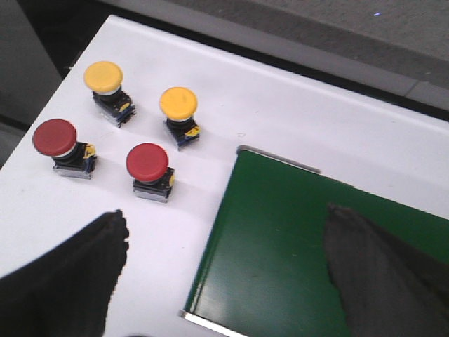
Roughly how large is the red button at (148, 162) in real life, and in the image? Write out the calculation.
Physical size ≈ 3.6 cm
Endpoints: (126, 162), (168, 162)
Size in pixels = 168 − 126 = 42 px
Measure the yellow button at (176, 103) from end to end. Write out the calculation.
Physical size ≈ 3.6 cm
Endpoints: (160, 103), (196, 103)
Size in pixels = 196 − 160 = 36 px
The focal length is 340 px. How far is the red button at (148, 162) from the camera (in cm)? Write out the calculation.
Depth = focal length × physical size ÷ size in pixels = 340 × 3.6 ÷ 42 = 29.1 cm
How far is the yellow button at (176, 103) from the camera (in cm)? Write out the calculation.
Depth = focal length × physical size ÷ size in pixels = 340 × 3.6 ÷ 36 = 34.0 cm
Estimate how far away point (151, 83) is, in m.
0.44
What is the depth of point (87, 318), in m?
0.09
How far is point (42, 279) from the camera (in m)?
0.07
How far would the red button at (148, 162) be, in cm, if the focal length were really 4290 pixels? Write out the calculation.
Depth = focal length × physical size ÷ size in pixels = 4290 × 3.6 ÷ 42 = 367.7 cm
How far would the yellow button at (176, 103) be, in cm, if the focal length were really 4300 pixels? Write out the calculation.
Depth = focal length × physical size ÷ size in pixels = 4300 × 3.6 ÷ 36 = 430.0 cm
